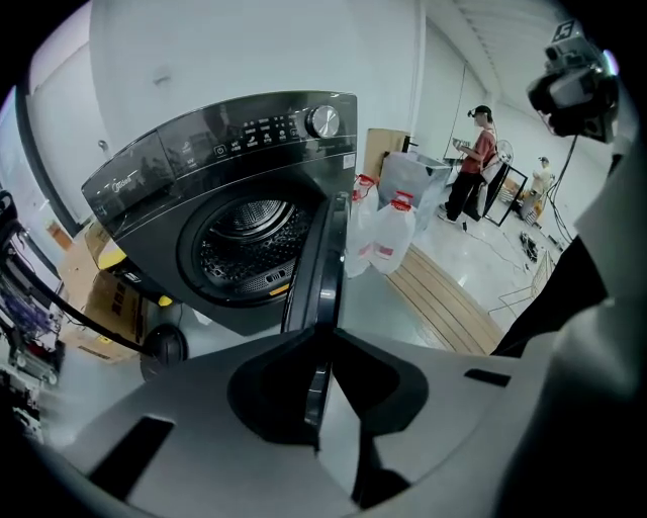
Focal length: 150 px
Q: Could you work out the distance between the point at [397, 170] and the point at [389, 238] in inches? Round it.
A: about 32 inches
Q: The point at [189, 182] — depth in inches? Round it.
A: about 8 inches
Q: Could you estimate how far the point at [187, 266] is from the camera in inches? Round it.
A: about 12 inches
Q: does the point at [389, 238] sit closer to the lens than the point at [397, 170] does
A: yes
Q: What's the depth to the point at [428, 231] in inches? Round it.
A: about 64 inches
